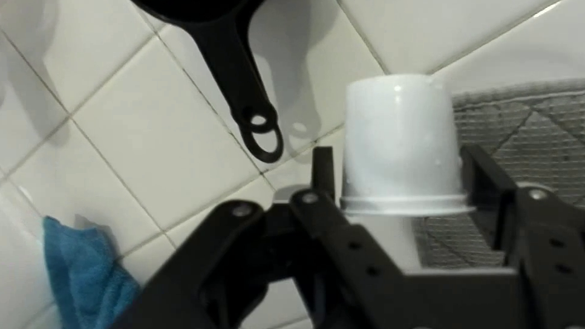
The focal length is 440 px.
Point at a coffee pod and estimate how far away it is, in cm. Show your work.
Pixel: (405, 146)
Opposite edges: (397, 74), (405, 215)
Apparent size = √((405 − 397)² + (215 − 74)²) = 141 px
Physical size ≈ 5.0 cm
Distance from the camera = focal length × physical size / apparent size = 440 × 5.0 / 141 = 15.6 cm
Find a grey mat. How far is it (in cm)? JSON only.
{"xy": [582, 157], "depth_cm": 21.9}
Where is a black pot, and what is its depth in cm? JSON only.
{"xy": [213, 12], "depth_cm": 19.6}
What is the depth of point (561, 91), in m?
0.213
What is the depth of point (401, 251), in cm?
28.2
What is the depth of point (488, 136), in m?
0.231
